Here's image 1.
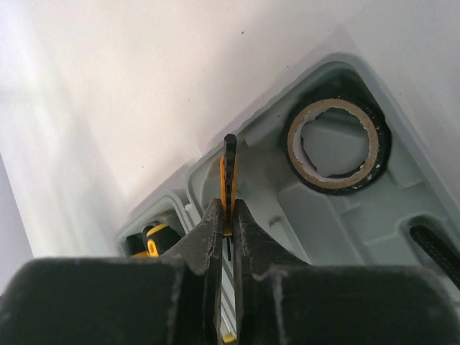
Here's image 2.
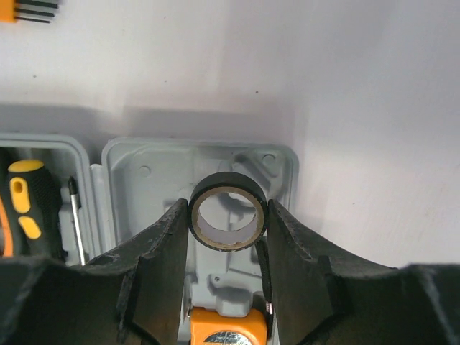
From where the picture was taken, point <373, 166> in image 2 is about 7.7 inches away.
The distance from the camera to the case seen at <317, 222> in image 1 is 5.2 inches.
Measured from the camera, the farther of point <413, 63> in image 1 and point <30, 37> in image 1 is point <30, 37> in image 1.
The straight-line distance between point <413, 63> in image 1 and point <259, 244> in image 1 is 3.7 inches.
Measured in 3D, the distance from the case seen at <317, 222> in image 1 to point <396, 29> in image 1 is 3.4 inches.
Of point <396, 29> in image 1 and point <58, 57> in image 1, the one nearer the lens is point <396, 29> in image 1.
